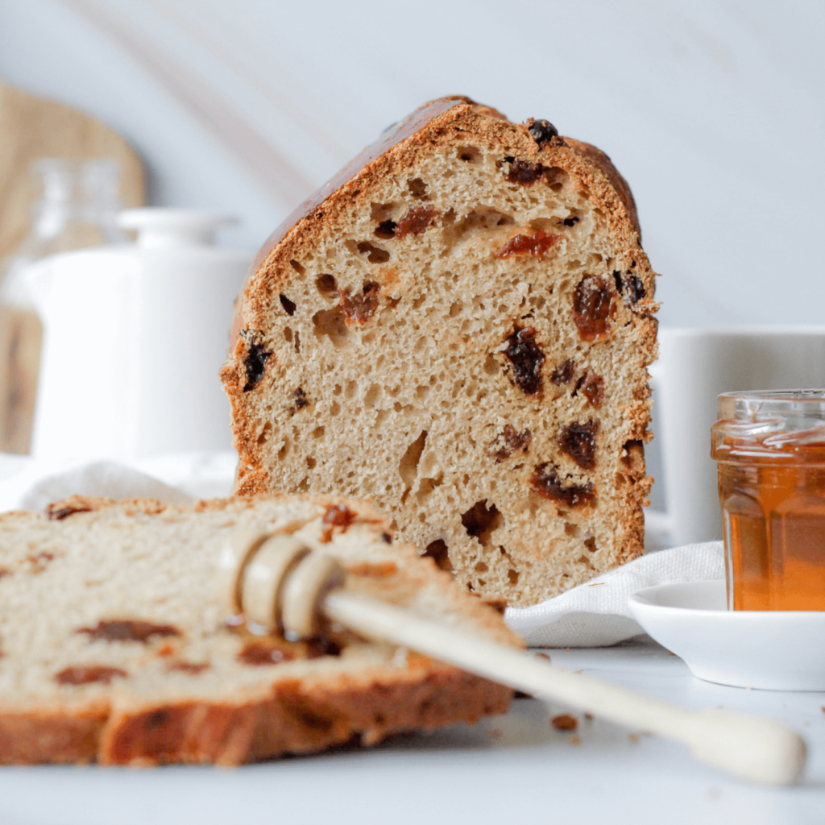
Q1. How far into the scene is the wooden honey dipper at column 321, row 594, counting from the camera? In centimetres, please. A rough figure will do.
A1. 38

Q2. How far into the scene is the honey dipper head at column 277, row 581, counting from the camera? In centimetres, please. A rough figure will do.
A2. 38

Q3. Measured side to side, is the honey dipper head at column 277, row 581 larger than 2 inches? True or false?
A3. False.

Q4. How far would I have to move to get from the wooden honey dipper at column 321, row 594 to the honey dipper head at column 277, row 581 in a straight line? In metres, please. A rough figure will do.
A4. 0.01

